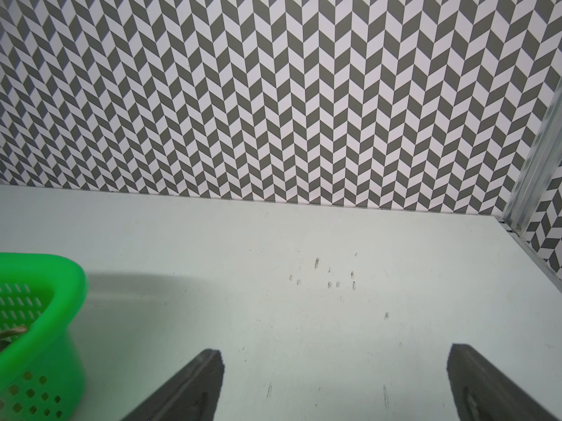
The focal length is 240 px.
**Question:** which is nearer, the point at (x=554, y=170) or the point at (x=463, y=303)
(A) the point at (x=463, y=303) (B) the point at (x=554, y=170)
**Answer:** A

**Question:** which is nearer, the point at (x=528, y=398) or the point at (x=263, y=210)
(A) the point at (x=528, y=398) (B) the point at (x=263, y=210)
**Answer:** A

**Question:** which is nearer, the point at (x=203, y=147) or the point at (x=311, y=373)
(A) the point at (x=203, y=147) (B) the point at (x=311, y=373)
**Answer:** B

**Question:** how about the point at (x=200, y=237), is it farther than 29 inches from the camera
(A) Yes (B) No
**Answer:** B

